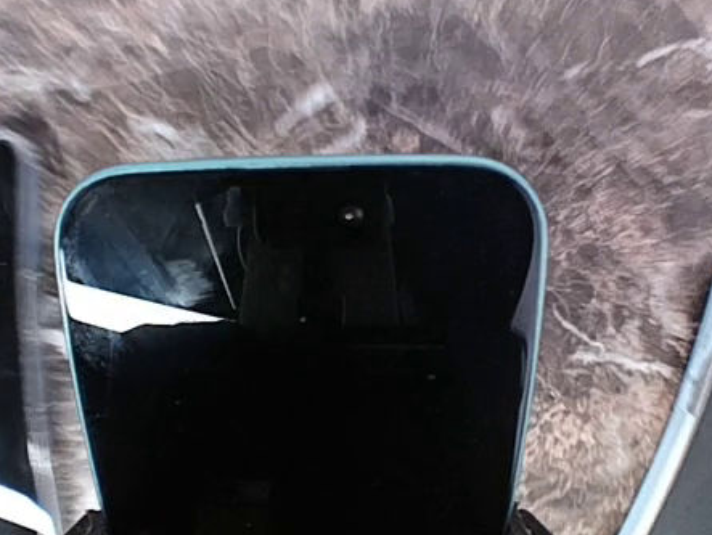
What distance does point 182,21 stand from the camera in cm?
16.6

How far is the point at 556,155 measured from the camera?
182 mm

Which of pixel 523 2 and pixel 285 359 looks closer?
pixel 285 359

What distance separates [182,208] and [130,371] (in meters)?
0.027

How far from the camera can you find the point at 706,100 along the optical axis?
19.5 centimetres

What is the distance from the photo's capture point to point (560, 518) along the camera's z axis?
0.177m

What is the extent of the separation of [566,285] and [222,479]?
0.138m

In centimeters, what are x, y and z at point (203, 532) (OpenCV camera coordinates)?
(-2.5, 4.6, 8.5)

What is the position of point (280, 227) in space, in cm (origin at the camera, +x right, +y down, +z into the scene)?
(-1.1, -0.6, 8.0)

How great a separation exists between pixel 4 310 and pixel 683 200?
244 mm

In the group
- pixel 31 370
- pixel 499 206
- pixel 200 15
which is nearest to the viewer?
pixel 499 206

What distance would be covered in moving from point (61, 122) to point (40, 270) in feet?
0.162

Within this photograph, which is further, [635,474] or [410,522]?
[635,474]

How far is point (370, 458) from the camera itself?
0.281ft

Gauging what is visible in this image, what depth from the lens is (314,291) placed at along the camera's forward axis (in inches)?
3.22

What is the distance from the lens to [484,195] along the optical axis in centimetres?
7.9

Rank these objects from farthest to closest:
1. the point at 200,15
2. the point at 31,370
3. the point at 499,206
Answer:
1. the point at 200,15
2. the point at 31,370
3. the point at 499,206

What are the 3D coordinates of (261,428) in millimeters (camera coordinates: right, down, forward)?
(-15, 25, 84)

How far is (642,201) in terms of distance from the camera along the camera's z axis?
18.7cm

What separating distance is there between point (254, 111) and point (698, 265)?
6.91 inches

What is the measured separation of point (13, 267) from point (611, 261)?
0.653 feet

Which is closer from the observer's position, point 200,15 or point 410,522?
point 410,522

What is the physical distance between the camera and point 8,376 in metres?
0.144
